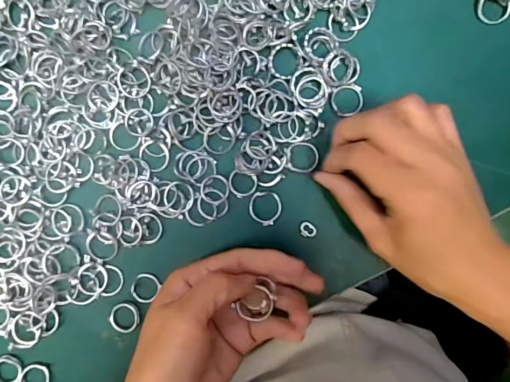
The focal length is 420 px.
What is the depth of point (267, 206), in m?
0.29
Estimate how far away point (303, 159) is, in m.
0.28
